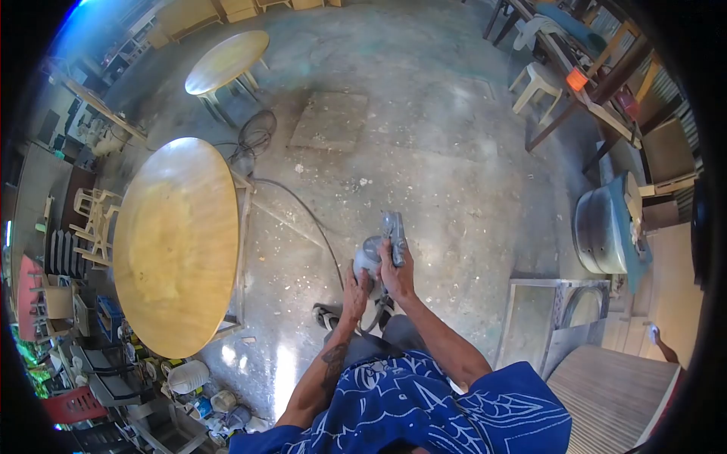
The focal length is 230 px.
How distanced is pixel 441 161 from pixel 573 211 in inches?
43.75

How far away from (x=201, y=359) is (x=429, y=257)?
178.8cm

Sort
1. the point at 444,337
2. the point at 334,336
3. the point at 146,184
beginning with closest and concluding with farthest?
1. the point at 444,337
2. the point at 334,336
3. the point at 146,184

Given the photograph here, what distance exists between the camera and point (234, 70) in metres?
1.103

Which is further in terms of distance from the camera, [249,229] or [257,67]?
[257,67]

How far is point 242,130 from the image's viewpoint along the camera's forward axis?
57.01 inches

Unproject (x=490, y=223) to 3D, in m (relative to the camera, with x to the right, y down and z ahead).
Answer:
(0.833, -0.056, 1.281)

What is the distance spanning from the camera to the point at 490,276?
4.051 ft

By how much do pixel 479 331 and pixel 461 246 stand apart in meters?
0.549

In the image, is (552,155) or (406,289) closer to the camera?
(406,289)

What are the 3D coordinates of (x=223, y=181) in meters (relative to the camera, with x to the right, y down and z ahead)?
(-0.549, -0.210, 0.831)

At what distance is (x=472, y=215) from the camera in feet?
4.230

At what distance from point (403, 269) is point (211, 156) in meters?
0.960

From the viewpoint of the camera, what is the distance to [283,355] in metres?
1.254

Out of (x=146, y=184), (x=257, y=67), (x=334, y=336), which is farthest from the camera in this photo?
(x=257, y=67)

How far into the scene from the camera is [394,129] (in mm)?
1397

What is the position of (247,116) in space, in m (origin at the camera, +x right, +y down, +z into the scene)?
(-0.822, -0.880, 1.458)

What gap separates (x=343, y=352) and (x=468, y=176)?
4.247 feet

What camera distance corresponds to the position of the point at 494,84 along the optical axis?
1374 millimetres

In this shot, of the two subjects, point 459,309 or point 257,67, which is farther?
point 257,67

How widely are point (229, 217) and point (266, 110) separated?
1114 millimetres

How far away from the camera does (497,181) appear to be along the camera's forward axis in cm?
128.9

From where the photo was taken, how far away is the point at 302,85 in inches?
59.04
